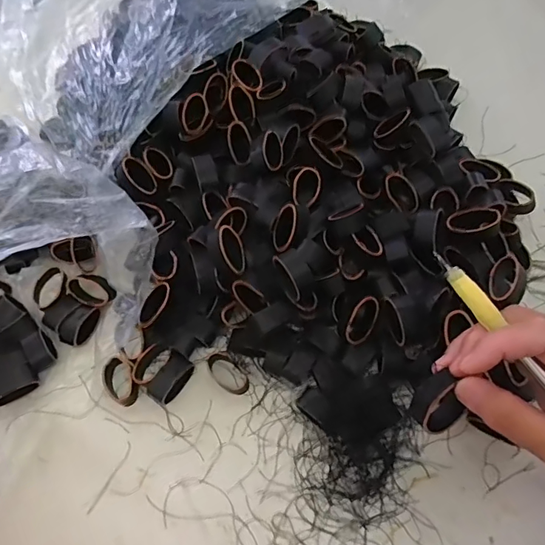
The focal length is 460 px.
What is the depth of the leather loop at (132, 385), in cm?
38.9
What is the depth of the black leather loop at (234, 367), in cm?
38.1
